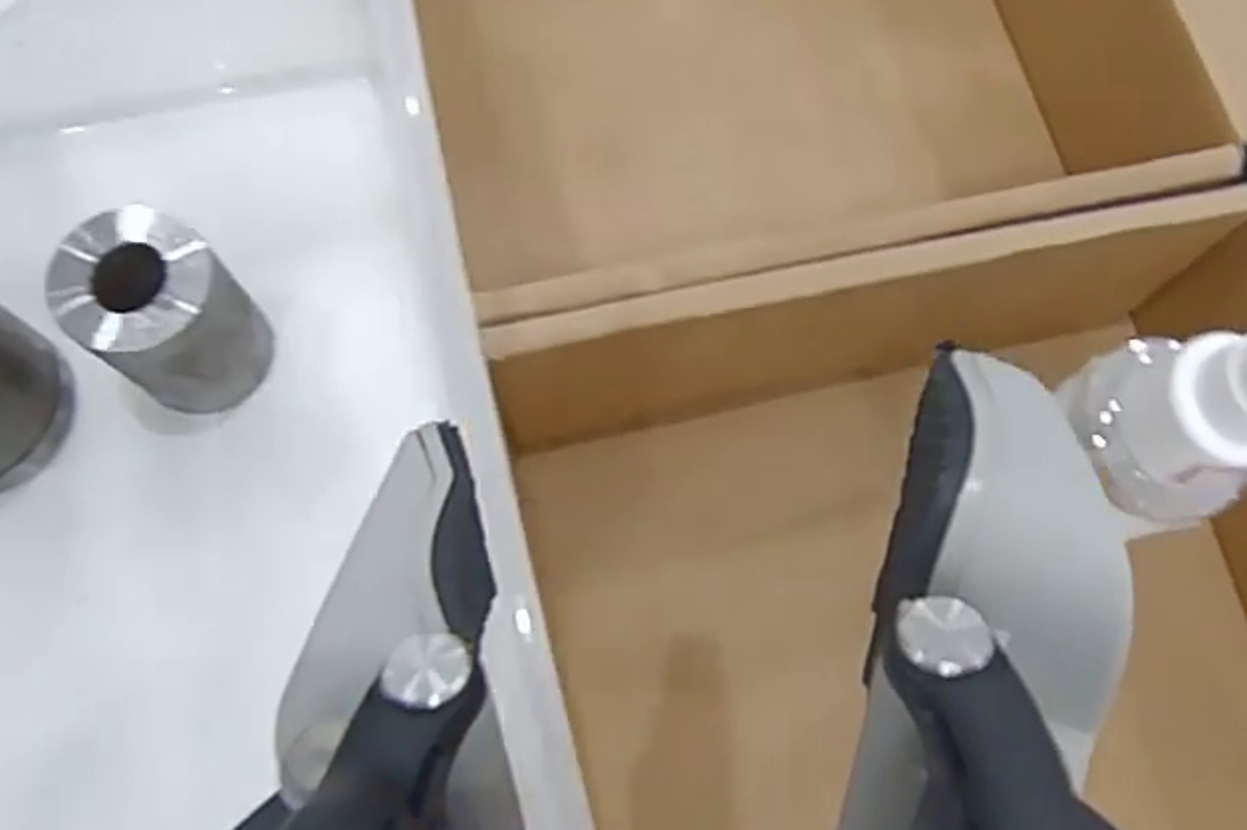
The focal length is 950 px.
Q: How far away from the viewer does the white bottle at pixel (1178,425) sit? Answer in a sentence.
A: Measured from the camera, the white bottle at pixel (1178,425) is 6.9 in away.
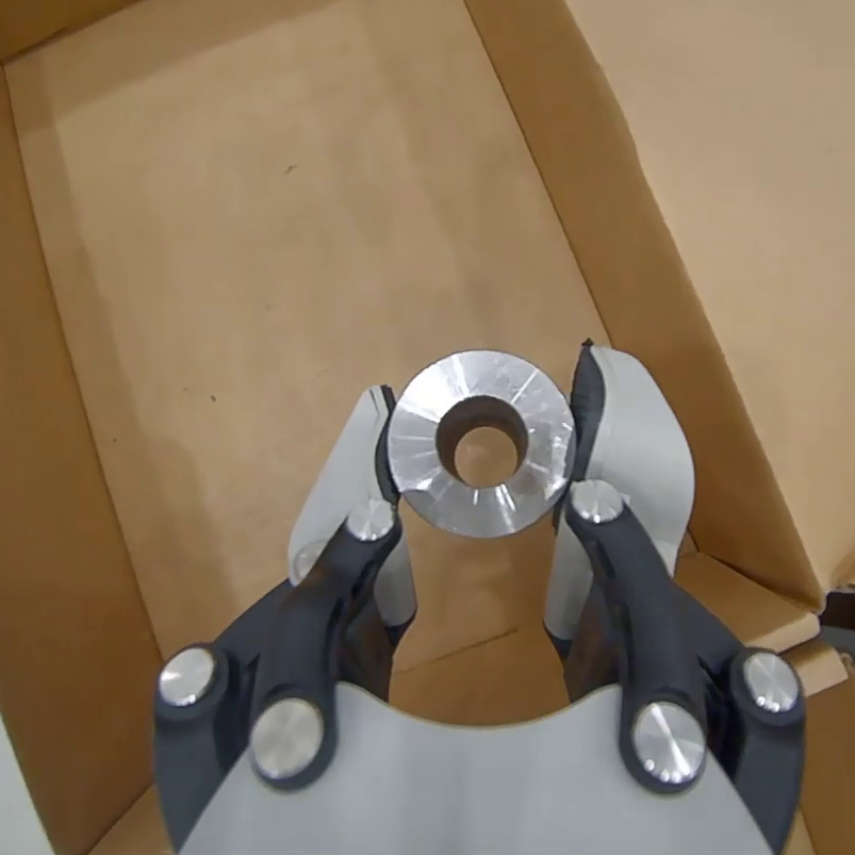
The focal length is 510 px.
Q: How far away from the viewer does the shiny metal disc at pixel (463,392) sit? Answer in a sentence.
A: Measured from the camera, the shiny metal disc at pixel (463,392) is 4.4 in away.
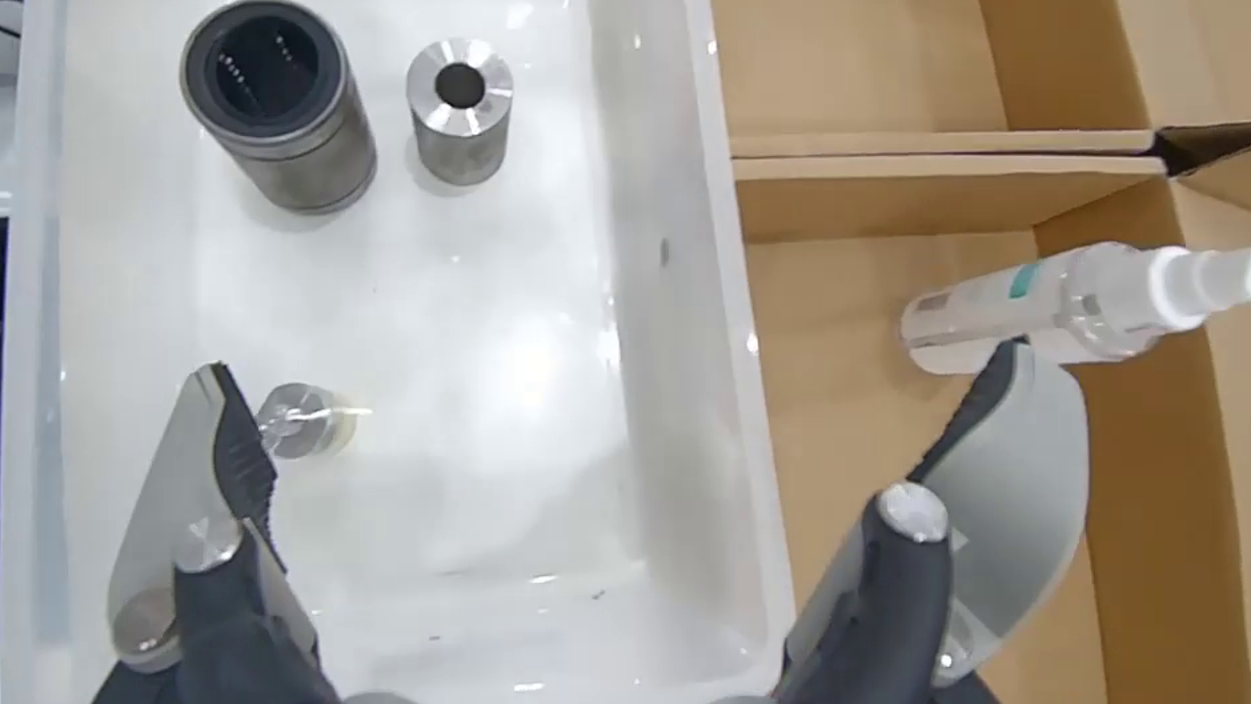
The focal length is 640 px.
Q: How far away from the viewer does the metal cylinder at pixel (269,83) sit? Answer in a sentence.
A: Measured from the camera, the metal cylinder at pixel (269,83) is 9.0 in away.
